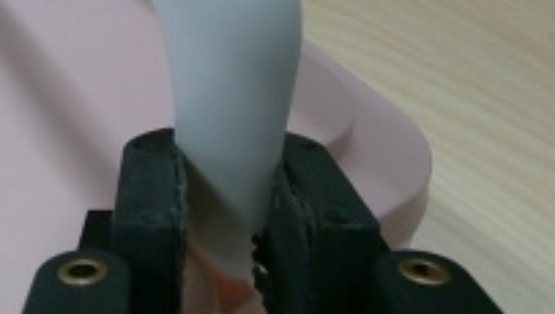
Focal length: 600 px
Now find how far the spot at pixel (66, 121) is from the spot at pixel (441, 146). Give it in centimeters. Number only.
22.9
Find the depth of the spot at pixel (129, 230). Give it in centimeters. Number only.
7.4
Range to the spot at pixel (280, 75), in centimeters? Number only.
8.6
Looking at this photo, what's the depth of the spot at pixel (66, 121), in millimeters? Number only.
159
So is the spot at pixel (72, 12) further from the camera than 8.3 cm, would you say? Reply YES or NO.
YES.
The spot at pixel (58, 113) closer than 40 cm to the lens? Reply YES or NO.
YES.
